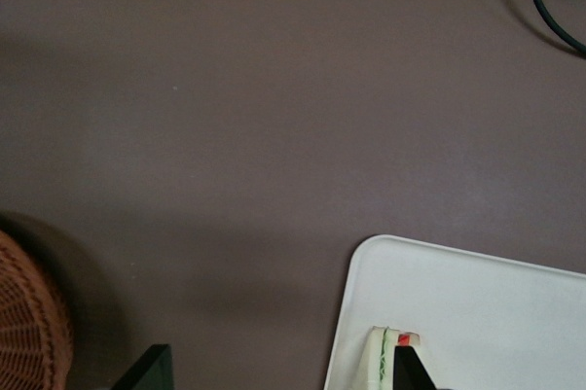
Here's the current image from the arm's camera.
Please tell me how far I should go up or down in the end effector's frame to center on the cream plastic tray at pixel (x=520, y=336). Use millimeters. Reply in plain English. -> The up/down move of the end effector in its own frame that lines it up with the cream plastic tray at pixel (x=520, y=336) is 89 millimeters down.
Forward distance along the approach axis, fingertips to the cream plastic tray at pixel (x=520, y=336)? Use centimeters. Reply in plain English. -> The along-axis distance from the fingertips to the cream plastic tray at pixel (x=520, y=336) works out to 20.0 centimeters.
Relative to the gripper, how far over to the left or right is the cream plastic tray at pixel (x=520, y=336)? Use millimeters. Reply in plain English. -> I need to move sideways to line up with the cream plastic tray at pixel (x=520, y=336), and the move is 220 millimeters right.
